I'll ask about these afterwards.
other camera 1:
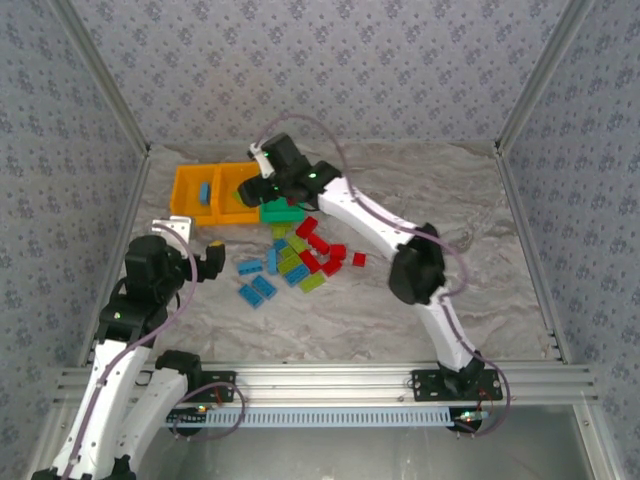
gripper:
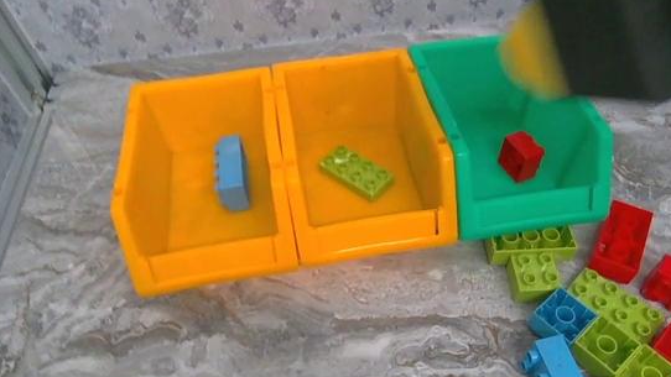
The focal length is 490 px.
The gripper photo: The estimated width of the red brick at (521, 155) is 4 cm.
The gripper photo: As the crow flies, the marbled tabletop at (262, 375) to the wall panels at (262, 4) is 43 cm.
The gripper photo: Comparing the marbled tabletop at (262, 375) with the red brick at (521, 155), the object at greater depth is the red brick.
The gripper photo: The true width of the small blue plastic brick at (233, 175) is 3 cm.
